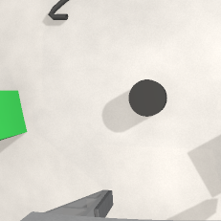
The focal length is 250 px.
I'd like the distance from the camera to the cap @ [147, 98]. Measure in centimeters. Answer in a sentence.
The depth of the cap @ [147, 98] is 14.0 centimeters.

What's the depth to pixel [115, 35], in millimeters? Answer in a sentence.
In this image, the depth of pixel [115, 35] is roughly 155 millimeters.

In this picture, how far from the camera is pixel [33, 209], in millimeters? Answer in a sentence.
The z-distance from the camera to pixel [33, 209] is 182 millimeters.

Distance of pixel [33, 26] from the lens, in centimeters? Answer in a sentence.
Pixel [33, 26] is at a depth of 17.2 centimeters.

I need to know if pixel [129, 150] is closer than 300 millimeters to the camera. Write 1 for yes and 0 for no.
1

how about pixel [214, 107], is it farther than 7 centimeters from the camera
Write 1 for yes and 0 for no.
1

